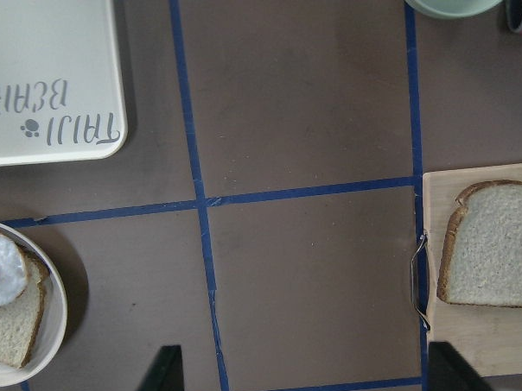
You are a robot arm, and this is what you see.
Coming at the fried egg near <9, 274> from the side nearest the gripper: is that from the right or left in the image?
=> Right
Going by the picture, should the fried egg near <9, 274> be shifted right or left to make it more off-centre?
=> Left
